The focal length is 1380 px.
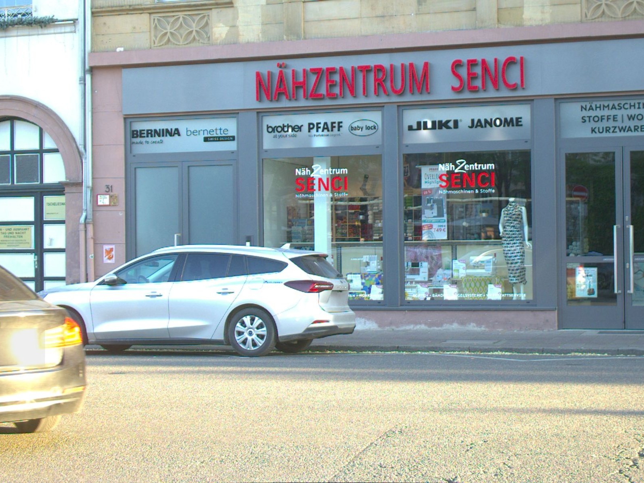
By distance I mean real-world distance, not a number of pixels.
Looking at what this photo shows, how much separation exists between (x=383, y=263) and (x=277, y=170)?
2.39 meters

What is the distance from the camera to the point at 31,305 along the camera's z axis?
927cm

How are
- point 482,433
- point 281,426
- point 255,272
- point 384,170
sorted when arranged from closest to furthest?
point 482,433
point 281,426
point 255,272
point 384,170

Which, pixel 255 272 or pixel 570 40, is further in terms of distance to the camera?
pixel 570 40

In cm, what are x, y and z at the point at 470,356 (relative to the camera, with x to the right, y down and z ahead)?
(193, 149, 1799)

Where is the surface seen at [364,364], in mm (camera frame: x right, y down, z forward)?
(502, 1457, 16387)

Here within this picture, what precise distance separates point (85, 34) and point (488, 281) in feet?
26.4

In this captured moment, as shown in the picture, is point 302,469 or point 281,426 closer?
point 302,469

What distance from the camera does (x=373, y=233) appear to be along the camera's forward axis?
25222 millimetres

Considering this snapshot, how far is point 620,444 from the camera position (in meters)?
9.28

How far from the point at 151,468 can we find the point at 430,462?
1793mm

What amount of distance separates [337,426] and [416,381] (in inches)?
134

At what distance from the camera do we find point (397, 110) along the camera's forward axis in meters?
21.8

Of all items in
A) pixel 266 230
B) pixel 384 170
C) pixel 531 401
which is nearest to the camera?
pixel 531 401

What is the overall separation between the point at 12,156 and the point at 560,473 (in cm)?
1781

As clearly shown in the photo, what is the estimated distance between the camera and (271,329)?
699 inches

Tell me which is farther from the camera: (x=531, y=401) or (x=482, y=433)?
(x=531, y=401)

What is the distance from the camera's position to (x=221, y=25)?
2288cm

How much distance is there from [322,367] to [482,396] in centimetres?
388

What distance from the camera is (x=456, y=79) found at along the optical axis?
2142 cm

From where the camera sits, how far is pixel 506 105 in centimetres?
2120

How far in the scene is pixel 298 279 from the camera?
58.5 ft

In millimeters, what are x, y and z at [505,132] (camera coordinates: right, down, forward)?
(2843, -1681, 21328)
